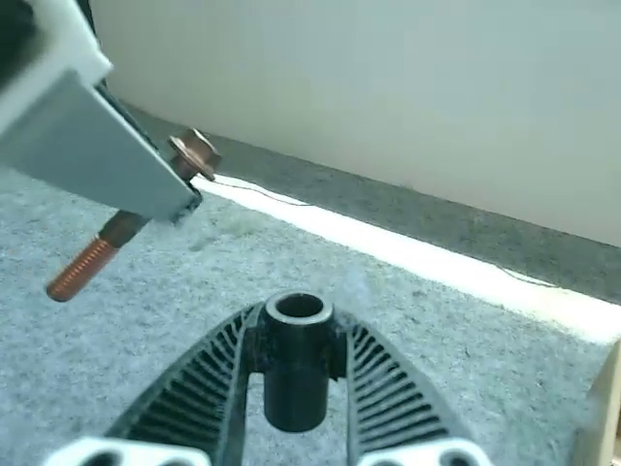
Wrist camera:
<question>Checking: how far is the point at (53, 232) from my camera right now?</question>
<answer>around 0.39 metres</answer>
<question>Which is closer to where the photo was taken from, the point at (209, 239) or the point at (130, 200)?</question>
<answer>the point at (130, 200)</answer>
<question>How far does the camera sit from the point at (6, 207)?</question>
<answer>around 0.43 metres</answer>
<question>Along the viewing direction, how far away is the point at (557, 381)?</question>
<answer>around 0.28 metres</answer>
